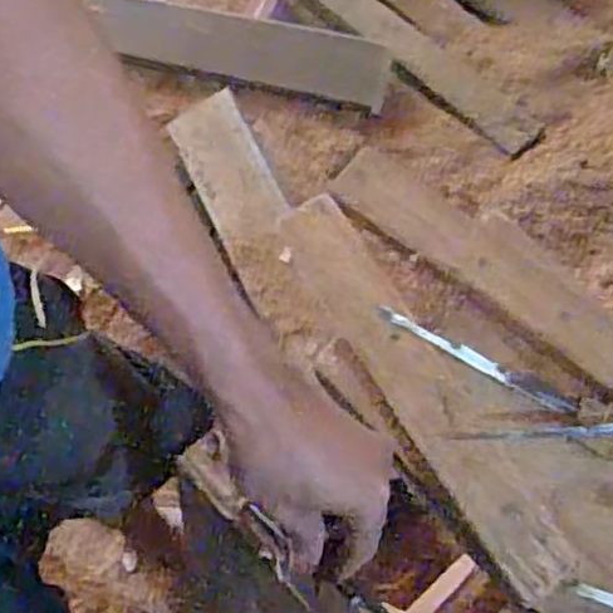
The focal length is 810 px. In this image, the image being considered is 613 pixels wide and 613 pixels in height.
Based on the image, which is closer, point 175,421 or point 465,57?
point 175,421

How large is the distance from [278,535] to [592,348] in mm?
214

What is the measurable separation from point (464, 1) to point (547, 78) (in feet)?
0.743

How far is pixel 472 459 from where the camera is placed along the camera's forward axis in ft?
1.360

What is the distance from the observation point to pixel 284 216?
46.6 cm

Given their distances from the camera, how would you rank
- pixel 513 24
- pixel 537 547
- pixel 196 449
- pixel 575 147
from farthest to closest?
pixel 513 24
pixel 575 147
pixel 196 449
pixel 537 547

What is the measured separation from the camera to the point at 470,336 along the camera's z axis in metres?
0.448

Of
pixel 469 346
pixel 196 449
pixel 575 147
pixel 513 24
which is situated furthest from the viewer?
pixel 513 24

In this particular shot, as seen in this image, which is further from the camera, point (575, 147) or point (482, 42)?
point (482, 42)

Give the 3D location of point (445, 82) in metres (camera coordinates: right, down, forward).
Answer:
(0.239, -0.385, 1.392)

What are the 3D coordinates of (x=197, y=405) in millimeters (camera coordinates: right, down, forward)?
(-68, 62, 510)

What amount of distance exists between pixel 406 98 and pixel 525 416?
1.018 m

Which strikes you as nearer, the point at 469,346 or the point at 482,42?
the point at 469,346

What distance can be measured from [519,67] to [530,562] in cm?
115.7

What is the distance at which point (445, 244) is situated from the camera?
17.83 inches

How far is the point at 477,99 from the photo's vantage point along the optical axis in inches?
53.23

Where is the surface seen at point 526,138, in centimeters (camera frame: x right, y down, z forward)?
(34.9, -26.6, 127.8)

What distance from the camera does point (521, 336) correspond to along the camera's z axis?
0.444 meters

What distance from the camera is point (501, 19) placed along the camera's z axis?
142.8 centimetres

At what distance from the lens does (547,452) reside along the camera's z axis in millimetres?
425

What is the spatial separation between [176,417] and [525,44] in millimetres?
1138

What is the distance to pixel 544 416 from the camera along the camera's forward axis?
0.432 m

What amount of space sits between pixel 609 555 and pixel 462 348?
0.436ft
